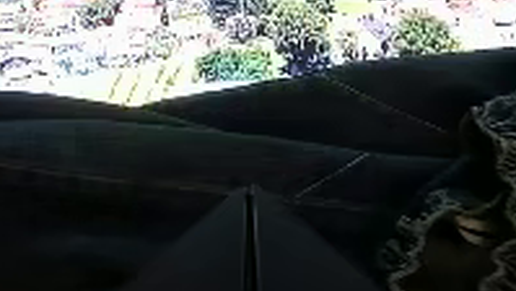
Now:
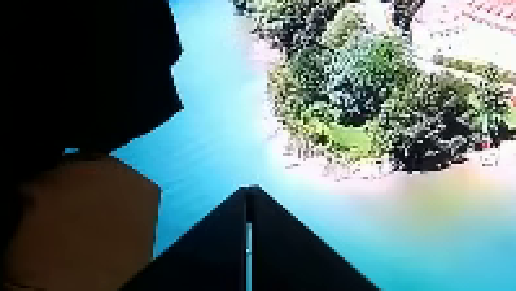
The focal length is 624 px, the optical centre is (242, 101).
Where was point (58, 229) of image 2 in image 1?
out of view
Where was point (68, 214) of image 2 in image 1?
out of view
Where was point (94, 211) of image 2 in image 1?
out of view
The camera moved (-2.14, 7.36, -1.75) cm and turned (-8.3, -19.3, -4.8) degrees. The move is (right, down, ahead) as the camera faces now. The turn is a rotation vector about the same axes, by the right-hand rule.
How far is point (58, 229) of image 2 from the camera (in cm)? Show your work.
Same point in image 1: out of view, so can't triangulate
Depth: about 45.1 cm
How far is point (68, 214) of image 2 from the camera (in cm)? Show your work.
Same point in image 1: out of view, so can't triangulate
Depth: about 45.4 cm
